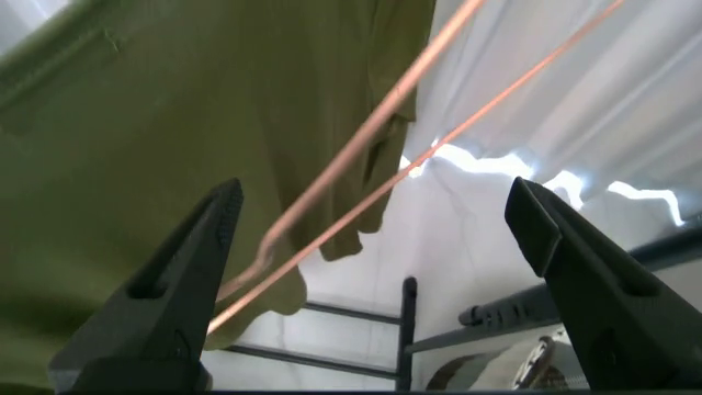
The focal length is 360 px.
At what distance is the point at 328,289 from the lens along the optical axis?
0.993 metres

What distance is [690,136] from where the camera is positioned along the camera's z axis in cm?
95.5

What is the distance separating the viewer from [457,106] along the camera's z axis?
3.290 ft

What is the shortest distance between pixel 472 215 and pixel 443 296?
29.7 centimetres

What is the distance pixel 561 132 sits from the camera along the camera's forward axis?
105.2 cm

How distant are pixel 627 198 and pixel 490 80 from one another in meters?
0.779

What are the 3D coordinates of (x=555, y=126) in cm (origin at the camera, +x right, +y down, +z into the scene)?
(61.5, -21.5, 103.9)

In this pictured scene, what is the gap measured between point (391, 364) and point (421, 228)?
1.339 feet

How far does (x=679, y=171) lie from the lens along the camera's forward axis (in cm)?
109.3

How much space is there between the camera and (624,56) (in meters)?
0.792

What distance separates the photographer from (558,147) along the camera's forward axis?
111.3 cm

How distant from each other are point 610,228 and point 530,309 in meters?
1.109

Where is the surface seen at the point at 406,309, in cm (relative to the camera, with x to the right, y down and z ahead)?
(16.1, 30.6, 97.6)

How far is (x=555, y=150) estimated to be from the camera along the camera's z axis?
112.7cm

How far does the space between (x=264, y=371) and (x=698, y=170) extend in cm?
140.4

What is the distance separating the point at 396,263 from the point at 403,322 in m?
0.168

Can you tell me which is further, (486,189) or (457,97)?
(486,189)

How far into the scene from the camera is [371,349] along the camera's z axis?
92.3 centimetres

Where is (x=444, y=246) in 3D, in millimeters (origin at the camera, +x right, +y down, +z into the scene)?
(299, 146, 1095)
